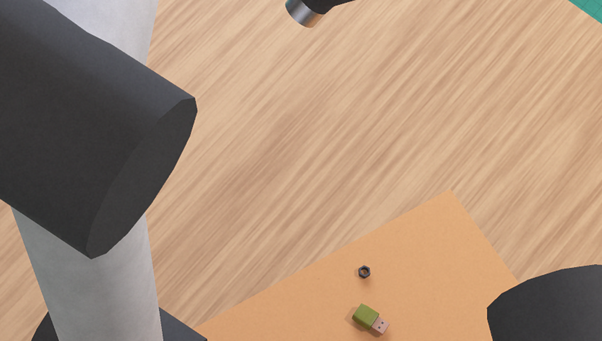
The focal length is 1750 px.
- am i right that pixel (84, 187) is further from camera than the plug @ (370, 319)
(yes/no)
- No
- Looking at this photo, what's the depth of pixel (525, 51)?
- ~166 cm
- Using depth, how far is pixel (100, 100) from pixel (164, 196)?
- ~71 cm
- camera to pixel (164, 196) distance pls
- ~154 cm
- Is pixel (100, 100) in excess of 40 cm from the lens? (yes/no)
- Yes
